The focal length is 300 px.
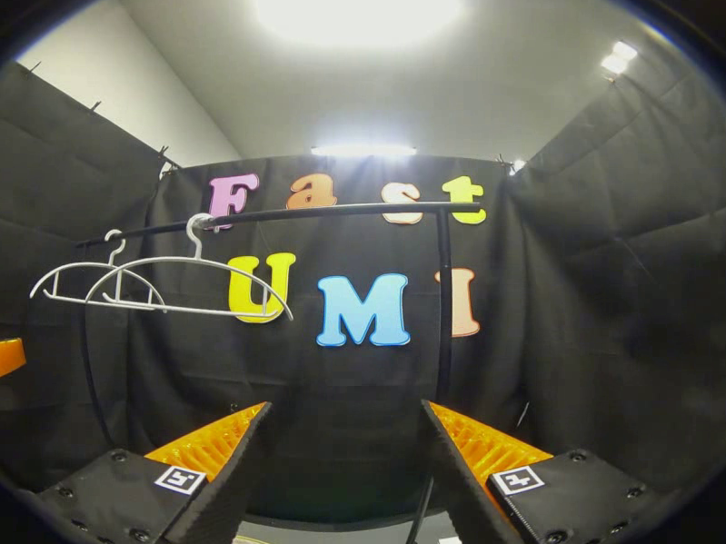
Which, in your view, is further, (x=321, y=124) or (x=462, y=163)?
(x=321, y=124)

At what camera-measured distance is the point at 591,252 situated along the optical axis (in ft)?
1.953

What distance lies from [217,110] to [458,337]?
8.618 feet

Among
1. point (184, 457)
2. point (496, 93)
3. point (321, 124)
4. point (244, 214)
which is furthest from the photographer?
point (321, 124)

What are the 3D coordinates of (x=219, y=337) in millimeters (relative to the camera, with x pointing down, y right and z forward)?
(266, -518, 937)

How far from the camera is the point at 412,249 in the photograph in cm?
106.5

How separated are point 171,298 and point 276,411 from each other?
658 mm

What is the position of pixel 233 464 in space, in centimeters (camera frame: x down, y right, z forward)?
(8.0, -4.7, 7.7)

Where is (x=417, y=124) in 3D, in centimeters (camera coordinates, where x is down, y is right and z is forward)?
(-145.4, 48.6, 220.4)

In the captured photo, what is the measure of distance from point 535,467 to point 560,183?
95.6 centimetres

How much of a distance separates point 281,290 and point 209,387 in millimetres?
497

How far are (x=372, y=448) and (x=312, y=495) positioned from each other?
13.50 inches

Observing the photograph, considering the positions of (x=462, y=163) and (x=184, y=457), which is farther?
(x=462, y=163)

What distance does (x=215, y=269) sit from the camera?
1053mm

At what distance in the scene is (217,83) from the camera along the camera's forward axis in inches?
62.43

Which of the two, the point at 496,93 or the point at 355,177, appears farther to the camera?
the point at 496,93

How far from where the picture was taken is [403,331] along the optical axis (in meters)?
0.973

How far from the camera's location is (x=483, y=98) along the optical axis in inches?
69.06

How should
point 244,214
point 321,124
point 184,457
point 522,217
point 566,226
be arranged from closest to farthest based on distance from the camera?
point 184,457, point 244,214, point 566,226, point 522,217, point 321,124

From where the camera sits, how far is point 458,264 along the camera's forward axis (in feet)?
3.352

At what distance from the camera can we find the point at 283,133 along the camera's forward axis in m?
2.331

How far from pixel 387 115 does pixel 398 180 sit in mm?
1412

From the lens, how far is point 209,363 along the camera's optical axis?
89.7cm
